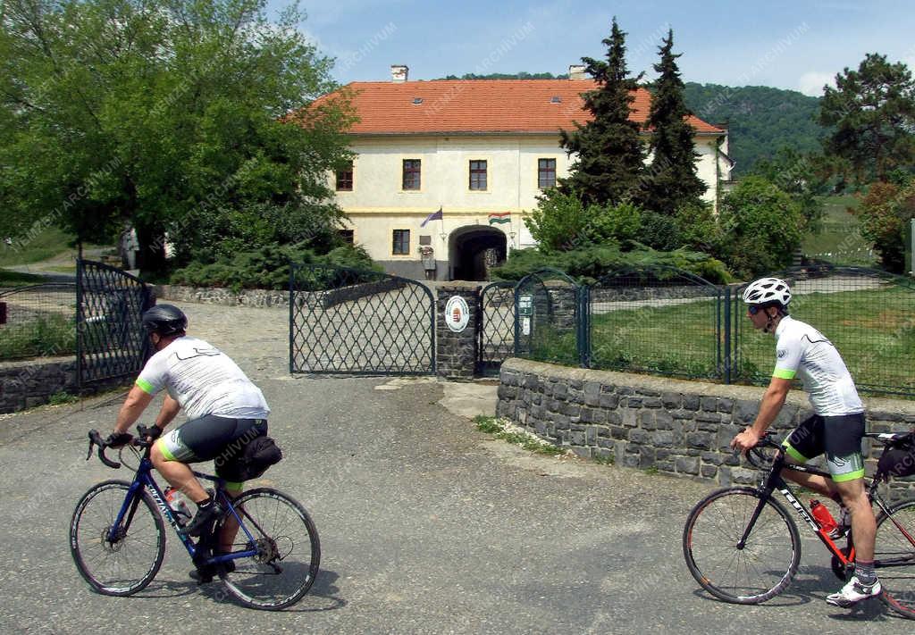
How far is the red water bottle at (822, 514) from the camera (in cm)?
524.6
